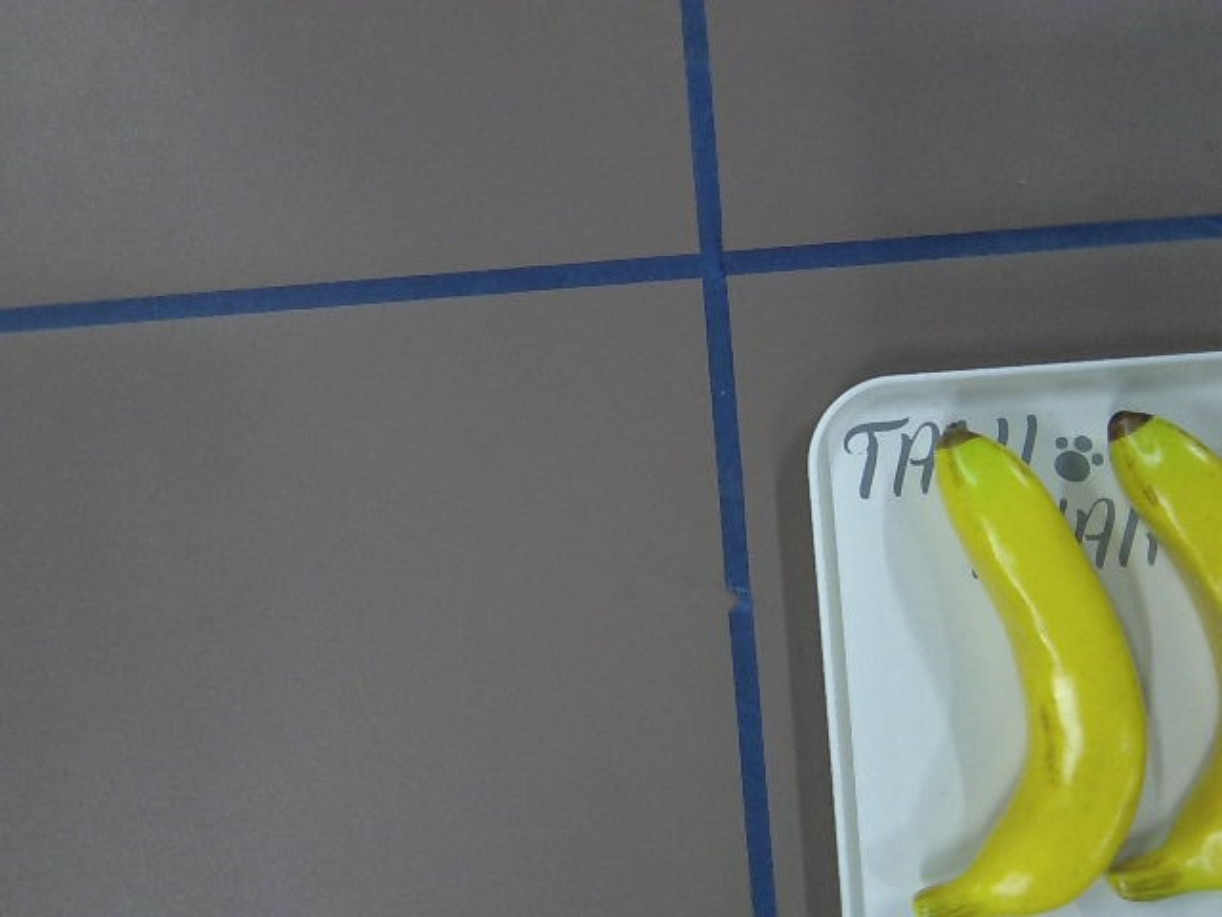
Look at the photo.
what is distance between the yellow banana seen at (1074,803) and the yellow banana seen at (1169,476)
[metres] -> 0.128 m
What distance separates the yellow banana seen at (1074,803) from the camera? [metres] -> 0.334 m
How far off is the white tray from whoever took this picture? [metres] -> 0.361 m
